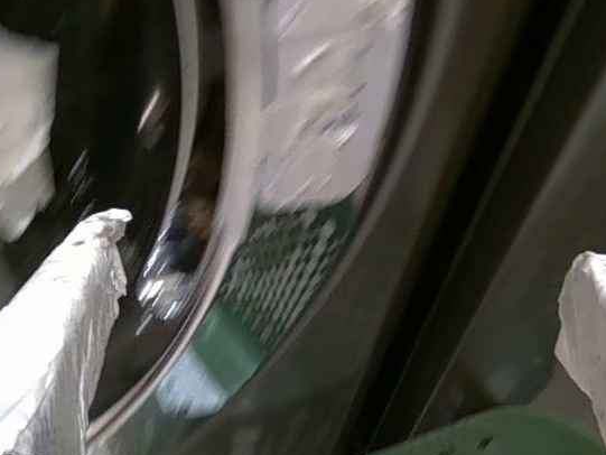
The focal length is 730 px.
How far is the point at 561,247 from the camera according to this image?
0.380 m

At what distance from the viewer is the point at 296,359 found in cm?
38.5

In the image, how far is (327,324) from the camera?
372 millimetres

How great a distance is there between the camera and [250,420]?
0.414 meters

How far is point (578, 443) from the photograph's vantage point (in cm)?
45.3

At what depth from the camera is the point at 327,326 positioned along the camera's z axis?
1.227 ft
